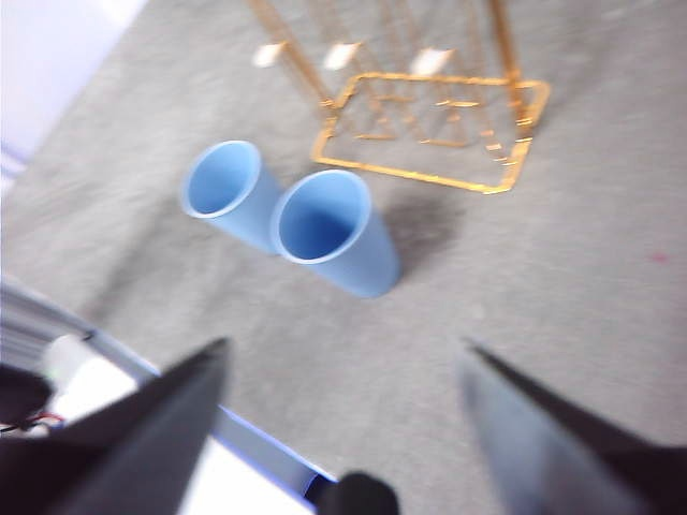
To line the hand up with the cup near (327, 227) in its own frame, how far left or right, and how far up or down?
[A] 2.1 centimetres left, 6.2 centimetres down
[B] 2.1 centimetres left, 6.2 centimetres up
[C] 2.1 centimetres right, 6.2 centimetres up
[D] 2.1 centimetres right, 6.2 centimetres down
A
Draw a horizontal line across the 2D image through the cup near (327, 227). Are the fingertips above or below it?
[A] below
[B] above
A
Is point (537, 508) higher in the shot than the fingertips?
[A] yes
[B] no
B
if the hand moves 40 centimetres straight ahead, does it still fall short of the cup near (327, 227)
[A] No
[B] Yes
A
